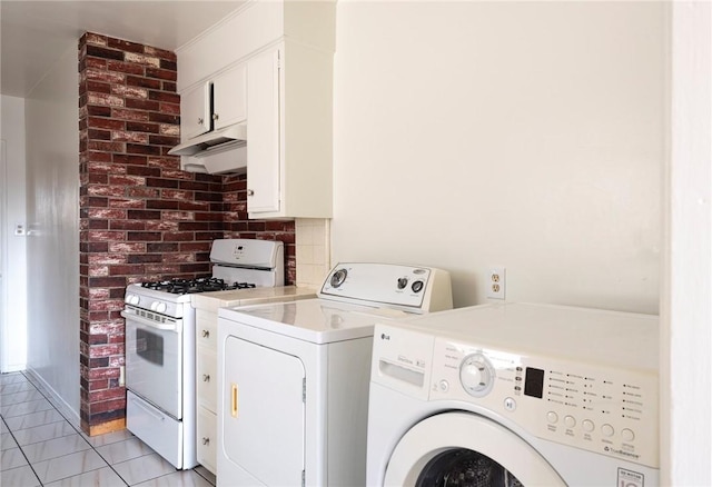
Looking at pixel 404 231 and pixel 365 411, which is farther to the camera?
pixel 404 231

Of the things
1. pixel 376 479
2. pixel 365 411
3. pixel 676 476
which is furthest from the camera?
pixel 365 411

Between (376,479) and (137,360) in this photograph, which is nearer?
(376,479)

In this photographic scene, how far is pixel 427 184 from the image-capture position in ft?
6.93

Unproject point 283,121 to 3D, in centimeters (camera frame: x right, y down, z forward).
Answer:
(-37, -61, 243)

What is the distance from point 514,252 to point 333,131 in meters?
1.27

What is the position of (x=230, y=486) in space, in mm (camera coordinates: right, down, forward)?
(-498, 967, 1928)

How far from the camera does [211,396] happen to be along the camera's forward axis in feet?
7.83

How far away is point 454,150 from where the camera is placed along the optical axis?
2.00m

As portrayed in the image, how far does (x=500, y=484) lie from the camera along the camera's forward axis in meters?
1.16

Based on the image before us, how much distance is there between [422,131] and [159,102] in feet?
6.45

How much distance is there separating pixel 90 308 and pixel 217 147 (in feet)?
4.07

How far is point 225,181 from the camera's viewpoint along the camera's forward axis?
3.49m

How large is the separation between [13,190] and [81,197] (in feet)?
6.78

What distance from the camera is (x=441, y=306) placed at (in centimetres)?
188

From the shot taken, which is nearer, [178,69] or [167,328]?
[167,328]

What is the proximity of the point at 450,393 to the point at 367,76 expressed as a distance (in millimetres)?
1777

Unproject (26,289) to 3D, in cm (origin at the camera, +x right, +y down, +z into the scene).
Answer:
(-308, 43, 452)

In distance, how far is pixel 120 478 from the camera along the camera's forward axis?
2396 mm

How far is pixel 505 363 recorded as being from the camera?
3.24ft

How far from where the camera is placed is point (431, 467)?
1180 millimetres

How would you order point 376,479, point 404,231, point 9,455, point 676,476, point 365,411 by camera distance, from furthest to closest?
point 9,455 > point 404,231 > point 365,411 > point 376,479 > point 676,476

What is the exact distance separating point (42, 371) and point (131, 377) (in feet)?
5.51
